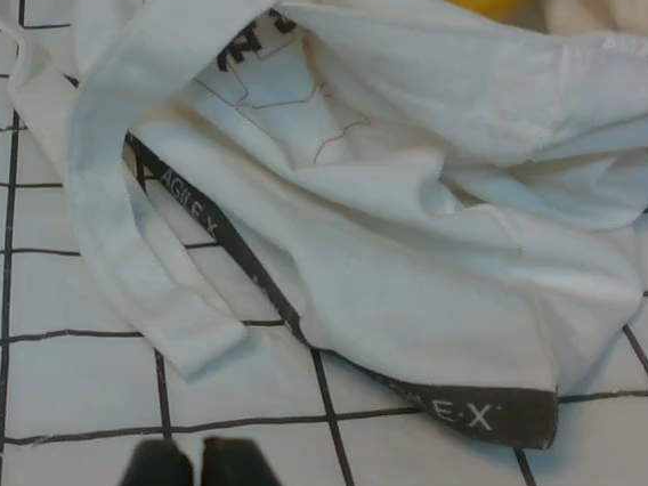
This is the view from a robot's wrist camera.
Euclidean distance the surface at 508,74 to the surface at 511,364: 8.3 cm
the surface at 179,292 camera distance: 32.5 cm
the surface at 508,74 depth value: 30.6 cm
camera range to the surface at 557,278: 34.3 cm
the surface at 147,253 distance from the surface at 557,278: 13.1 cm
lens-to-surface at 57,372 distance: 30.6 cm
